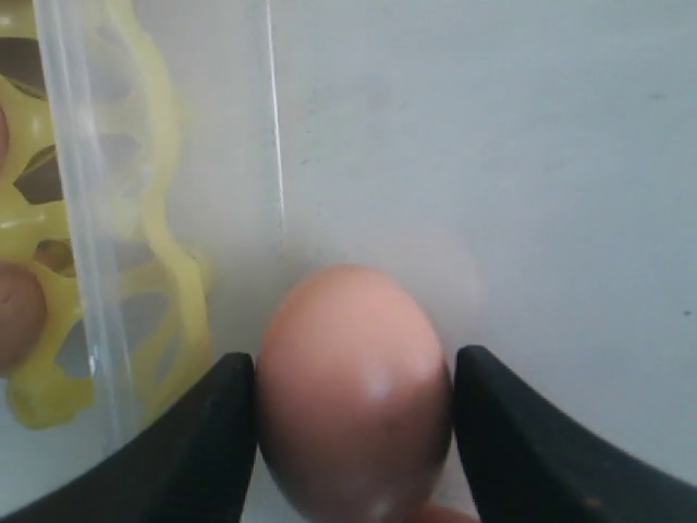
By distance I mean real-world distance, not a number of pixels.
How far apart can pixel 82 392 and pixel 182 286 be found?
0.147ft

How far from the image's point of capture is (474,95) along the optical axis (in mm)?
113

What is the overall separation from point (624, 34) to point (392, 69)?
45mm

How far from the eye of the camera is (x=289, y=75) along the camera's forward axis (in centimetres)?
12.9

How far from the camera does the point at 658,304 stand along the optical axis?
11.1cm

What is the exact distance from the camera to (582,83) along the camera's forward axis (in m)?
0.11

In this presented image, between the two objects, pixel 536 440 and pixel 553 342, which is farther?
pixel 553 342

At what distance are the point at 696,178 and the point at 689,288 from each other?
0.073ft

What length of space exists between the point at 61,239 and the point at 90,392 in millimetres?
42

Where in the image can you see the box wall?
(82, 218)

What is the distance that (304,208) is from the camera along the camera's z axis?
0.14 m

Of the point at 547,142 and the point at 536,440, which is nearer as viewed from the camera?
the point at 536,440

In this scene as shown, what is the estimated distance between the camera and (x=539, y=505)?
0.07 metres

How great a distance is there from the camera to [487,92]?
112 mm

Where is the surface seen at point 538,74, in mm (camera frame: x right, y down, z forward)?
(38, -33, 108)

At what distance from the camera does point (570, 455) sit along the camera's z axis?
7.5 cm

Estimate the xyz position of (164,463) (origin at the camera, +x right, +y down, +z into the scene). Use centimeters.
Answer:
(-2.5, 3.1, 7.6)

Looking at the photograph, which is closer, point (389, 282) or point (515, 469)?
point (515, 469)

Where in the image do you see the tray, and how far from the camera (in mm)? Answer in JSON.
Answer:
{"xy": [179, 294], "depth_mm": 131}
